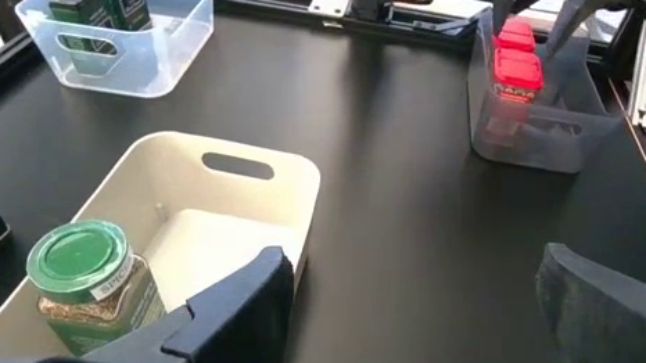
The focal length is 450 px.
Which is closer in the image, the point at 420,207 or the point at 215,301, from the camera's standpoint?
the point at 215,301

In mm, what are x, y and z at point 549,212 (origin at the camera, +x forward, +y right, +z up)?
(423, 225, -31)

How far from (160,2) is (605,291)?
653 millimetres

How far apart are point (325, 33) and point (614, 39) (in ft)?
1.351

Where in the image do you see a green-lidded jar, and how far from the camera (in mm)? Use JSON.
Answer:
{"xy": [85, 284], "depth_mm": 227}

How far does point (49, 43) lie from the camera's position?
0.477 m

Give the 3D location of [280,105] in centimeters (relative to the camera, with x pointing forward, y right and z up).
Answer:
(52.1, -4.6, 8.6)

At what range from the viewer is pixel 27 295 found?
0.846 ft

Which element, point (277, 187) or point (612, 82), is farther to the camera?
point (612, 82)

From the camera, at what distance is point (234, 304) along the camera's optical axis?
0.075m

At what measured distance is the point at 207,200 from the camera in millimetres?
390

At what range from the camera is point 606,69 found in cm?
61.3

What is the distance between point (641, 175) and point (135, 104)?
1.858 feet

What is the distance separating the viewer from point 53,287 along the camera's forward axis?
0.743 ft

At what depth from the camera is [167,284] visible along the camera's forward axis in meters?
0.353

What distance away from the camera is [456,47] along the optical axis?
24.90 inches

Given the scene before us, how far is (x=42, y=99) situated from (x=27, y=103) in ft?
0.046
